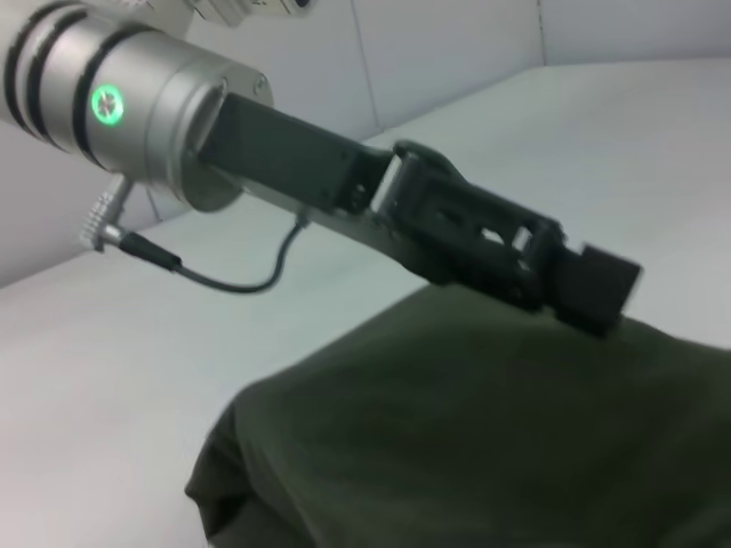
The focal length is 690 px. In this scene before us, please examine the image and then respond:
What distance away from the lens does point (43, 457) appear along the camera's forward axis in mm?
468

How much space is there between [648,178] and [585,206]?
0.078 metres

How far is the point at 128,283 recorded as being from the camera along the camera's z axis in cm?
73.6

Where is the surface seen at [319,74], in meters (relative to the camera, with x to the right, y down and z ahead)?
(-0.078, -0.294, 1.014)

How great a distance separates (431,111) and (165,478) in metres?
0.860

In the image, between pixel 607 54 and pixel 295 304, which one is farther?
pixel 607 54

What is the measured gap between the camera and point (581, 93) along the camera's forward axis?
1.021 m

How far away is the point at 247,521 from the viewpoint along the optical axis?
1.148 feet

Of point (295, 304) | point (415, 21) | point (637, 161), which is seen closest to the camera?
point (295, 304)

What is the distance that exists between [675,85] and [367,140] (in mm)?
440

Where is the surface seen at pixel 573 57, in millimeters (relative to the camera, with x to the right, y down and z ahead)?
(347, -376, 1200)

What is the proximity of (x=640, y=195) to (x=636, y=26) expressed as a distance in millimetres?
581

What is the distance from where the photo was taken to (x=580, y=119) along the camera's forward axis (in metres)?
0.904

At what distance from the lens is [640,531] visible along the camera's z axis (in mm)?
270

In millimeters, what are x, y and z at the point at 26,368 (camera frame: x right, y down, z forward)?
(-297, 79, 601)

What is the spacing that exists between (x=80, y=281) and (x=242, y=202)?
233 millimetres

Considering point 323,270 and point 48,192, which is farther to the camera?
point 48,192

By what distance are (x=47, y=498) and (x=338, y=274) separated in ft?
0.982

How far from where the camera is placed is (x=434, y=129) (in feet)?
3.411

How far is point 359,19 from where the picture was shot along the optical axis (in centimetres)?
102.7

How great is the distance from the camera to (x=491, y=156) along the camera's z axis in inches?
33.27

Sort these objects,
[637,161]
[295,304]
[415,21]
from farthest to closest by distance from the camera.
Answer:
[415,21] → [637,161] → [295,304]

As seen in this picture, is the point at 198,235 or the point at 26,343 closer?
the point at 26,343
